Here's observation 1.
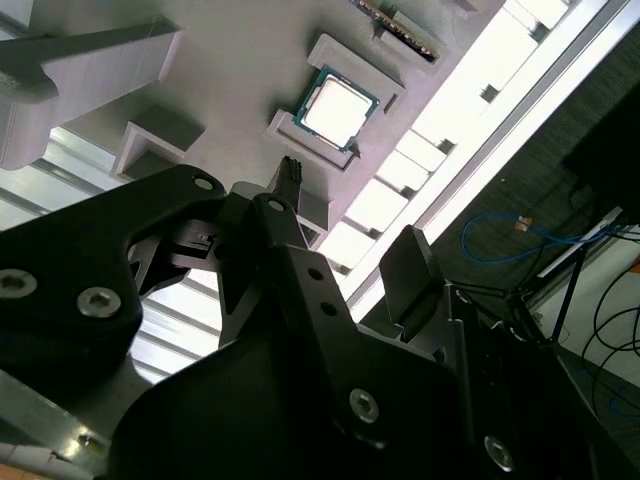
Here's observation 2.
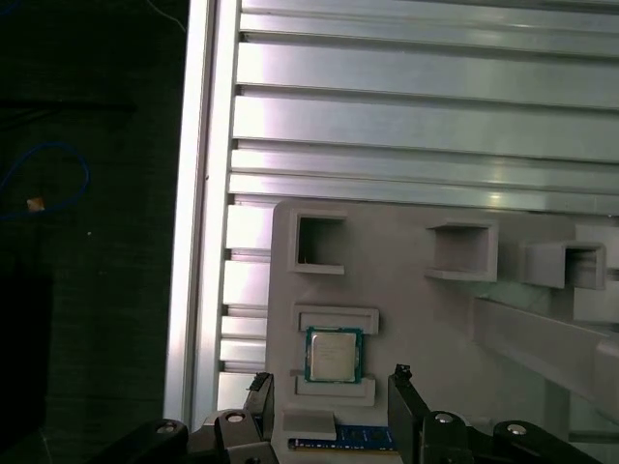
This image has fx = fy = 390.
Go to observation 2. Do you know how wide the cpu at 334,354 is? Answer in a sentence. The real-world width of the cpu at 334,354 is close to 38 mm.
